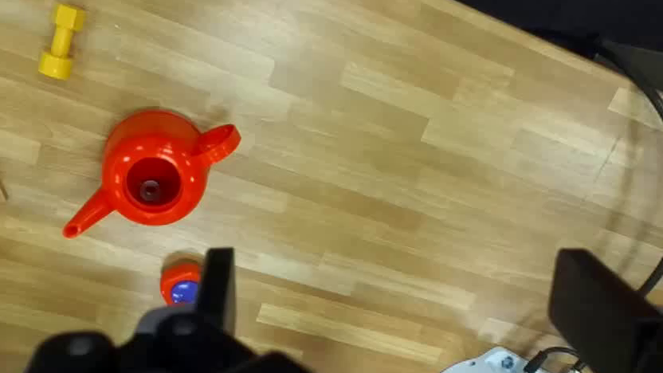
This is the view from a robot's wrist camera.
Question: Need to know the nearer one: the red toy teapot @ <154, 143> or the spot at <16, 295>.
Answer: red toy teapot @ <154, 143>

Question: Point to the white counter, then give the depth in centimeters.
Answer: not found

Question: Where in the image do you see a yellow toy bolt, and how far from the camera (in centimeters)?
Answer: <61, 40>, 53.2 cm

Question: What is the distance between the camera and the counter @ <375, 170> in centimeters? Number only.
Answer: 67.4

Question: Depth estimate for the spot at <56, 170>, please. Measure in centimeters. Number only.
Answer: 59.5

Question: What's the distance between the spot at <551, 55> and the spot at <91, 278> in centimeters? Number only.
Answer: 57.2

